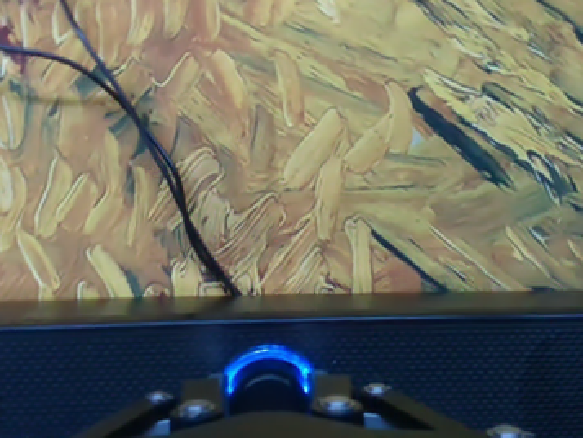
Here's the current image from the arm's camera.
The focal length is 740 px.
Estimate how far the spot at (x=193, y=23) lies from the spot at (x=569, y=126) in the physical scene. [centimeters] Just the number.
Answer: 17.6
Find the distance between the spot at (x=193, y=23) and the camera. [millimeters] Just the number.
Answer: 317
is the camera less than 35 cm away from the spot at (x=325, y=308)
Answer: yes
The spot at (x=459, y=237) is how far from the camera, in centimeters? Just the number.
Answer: 33.4
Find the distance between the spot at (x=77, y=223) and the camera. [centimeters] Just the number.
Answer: 31.4
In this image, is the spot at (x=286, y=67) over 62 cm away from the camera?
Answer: no
